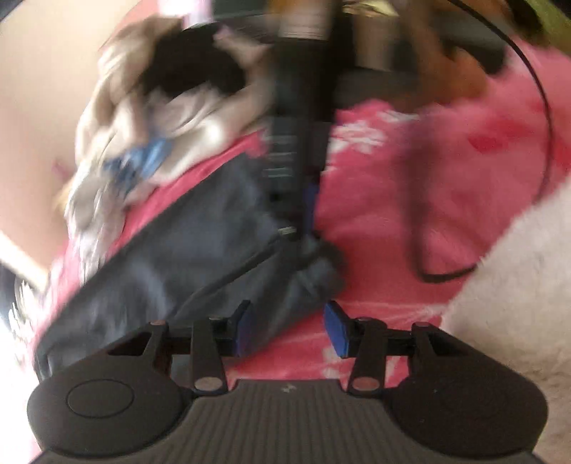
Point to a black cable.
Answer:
(445, 275)

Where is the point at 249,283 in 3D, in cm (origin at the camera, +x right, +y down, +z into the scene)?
(-3.2, 3.1, 21.5)

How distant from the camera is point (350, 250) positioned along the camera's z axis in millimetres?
207

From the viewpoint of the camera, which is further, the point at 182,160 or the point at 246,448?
the point at 182,160

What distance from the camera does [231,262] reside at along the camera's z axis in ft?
0.781

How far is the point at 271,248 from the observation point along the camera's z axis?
228 mm

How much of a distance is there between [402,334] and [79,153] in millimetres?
646

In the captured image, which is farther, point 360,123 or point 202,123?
point 202,123

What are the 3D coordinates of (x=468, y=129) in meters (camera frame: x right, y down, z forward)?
(0.191, -0.123, 0.216)

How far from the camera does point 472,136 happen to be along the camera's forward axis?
0.209 m

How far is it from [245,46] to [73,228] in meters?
0.504

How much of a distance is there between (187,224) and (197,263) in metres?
0.074

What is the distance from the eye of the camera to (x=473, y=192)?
0.601ft

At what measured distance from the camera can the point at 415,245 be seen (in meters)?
0.185

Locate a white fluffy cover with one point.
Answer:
(506,292)

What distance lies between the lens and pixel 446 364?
0.062 metres

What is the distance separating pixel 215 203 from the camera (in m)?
0.307

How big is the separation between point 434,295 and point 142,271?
316 mm

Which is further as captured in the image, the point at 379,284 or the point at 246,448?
the point at 379,284
